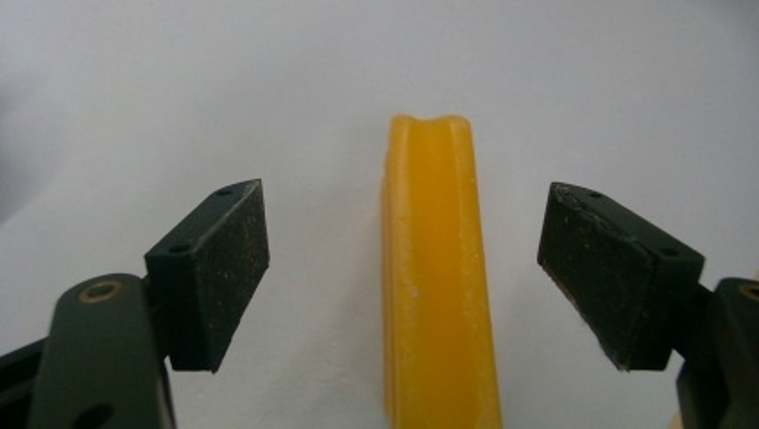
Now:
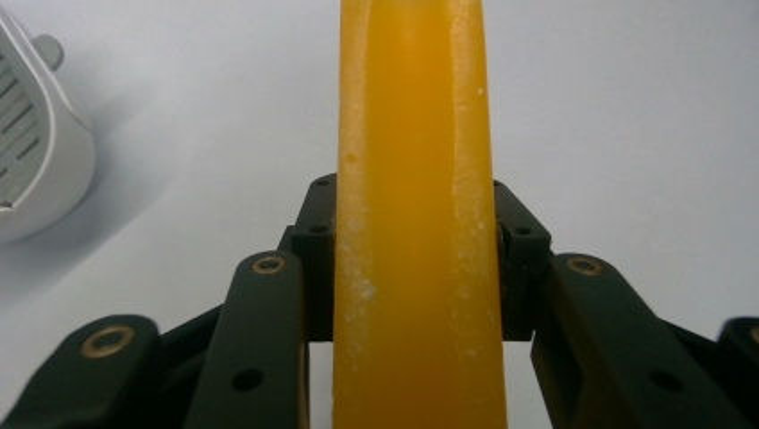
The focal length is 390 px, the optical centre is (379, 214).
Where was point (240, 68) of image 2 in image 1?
[138, 56]
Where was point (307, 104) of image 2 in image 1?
[208, 88]
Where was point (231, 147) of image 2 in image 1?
[128, 136]
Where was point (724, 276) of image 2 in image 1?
hidden
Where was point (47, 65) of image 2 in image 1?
out of view
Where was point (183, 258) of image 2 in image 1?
[73, 253]
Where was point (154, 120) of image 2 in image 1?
[44, 113]
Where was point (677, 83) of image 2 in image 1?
[589, 44]
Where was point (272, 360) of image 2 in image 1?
on the gripper
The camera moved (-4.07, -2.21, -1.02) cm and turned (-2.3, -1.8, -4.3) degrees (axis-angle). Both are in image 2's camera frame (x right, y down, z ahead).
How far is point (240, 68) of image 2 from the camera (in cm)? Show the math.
In image 1: (138, 56)
Lens distortion: small
Corrected for the turn = (138, 56) rotated by (2.3, 1.8, 4.3) degrees = (163, 23)
Shift in x = 163 - 240 = -77 px
Pixels from centre = 163 - 379 = -216 px
Depth = (focal length * move right - pixels from centre * move ahead) / shift = (390 * (-4.07) - (-216) * (-1.02)) / (-77) = (-1587.3 - 220.32) / (-77) = -1807.62 / (-77) = 23.5 cm
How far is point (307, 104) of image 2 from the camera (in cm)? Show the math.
In image 1: (208, 88)
Lens distortion: small
Corrected for the turn = (208, 88) rotated by (2.3, 1.8, 4.3) degrees = (231, 60)
Shift in x = 231 - 307 = -76 px
Pixels from centre = 231 - 379 = -148 px
Depth = (focal length * move right - pixels from centre * move ahead) / shift = (390 * (-4.07) - (-148) * (-1.02)) / (-76) = (-1587.3 - 150.96) / (-76) = -1738.26 / (-76) = 22.9 cm
